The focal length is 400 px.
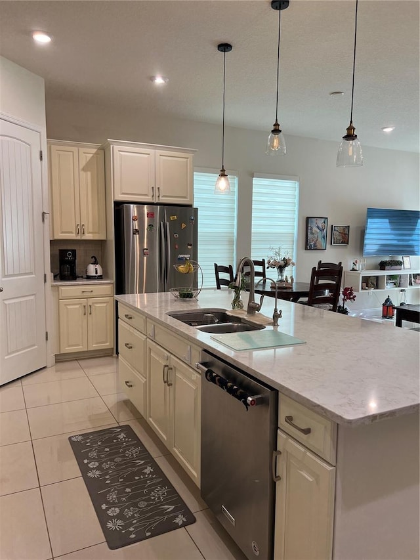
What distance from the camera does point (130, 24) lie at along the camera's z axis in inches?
118

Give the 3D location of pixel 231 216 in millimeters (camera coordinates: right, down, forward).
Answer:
(320, -946, 6008)

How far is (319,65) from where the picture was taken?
3729 mm

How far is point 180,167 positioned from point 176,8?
2.19 meters

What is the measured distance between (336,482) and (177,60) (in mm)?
3569

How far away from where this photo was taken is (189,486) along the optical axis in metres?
2.29

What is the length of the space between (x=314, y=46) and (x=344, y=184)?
12.8 ft

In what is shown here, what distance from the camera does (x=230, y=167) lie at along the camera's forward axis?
5891 millimetres

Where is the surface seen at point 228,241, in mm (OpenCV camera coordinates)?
(283, -585, 6051)

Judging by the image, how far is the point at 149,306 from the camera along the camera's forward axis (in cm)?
290

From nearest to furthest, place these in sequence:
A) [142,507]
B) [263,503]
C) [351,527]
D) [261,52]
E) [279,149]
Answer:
[351,527]
[263,503]
[142,507]
[279,149]
[261,52]

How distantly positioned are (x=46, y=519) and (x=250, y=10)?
339cm

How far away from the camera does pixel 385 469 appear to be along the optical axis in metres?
1.31

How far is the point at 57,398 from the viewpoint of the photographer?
352 centimetres

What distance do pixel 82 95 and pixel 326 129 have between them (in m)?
3.47

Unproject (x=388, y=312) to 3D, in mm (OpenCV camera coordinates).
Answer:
(2954, 531, 6609)

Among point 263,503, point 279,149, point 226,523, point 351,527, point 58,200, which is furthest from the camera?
point 58,200

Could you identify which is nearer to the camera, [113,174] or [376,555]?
[376,555]

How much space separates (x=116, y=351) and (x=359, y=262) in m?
4.66

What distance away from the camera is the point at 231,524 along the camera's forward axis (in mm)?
1746

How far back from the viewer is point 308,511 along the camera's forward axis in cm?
131

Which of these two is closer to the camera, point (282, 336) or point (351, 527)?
point (351, 527)
